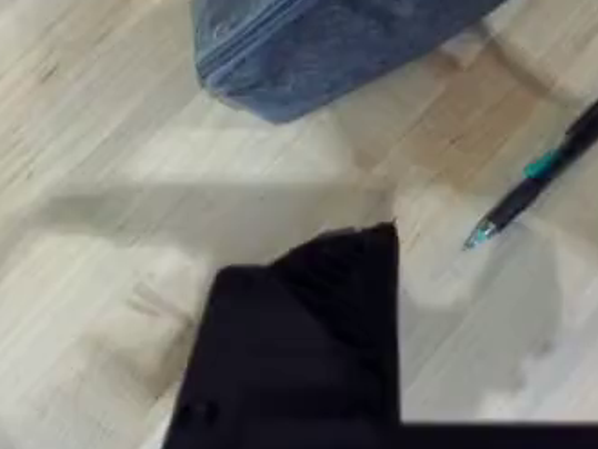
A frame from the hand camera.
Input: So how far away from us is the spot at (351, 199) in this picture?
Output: roughly 353 mm
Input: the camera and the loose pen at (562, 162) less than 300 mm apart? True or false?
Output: false
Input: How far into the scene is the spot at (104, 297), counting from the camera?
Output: roughly 338 mm
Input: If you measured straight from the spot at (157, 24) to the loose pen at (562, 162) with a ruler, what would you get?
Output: roughly 232 mm
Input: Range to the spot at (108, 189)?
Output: roughly 342 mm
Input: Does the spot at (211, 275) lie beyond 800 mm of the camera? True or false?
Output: false
